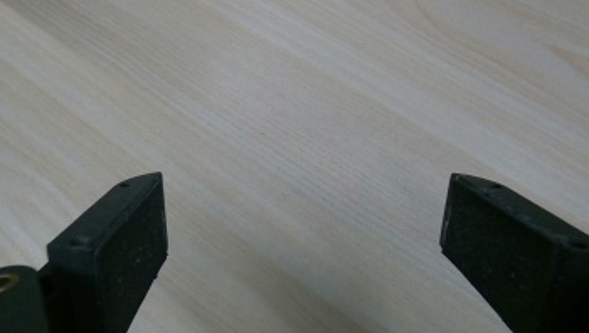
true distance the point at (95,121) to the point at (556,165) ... 19.4 cm
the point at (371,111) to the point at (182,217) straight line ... 9.1 cm
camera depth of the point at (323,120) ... 15.9 cm
